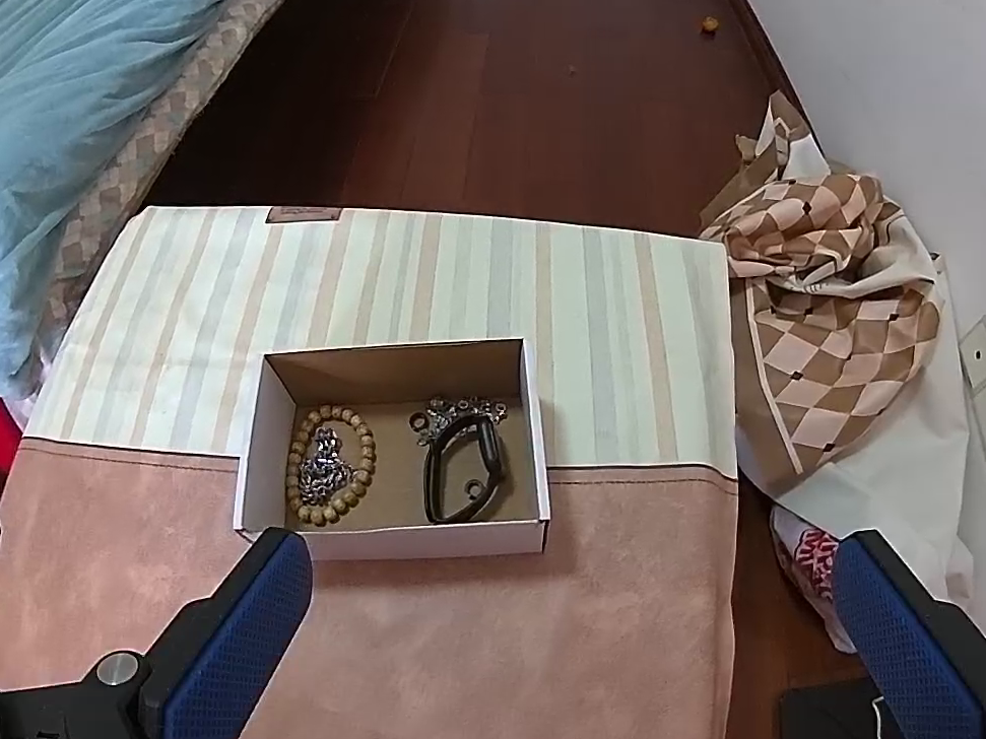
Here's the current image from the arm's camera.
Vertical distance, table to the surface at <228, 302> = 0 centimeters
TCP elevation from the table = 27 centimeters
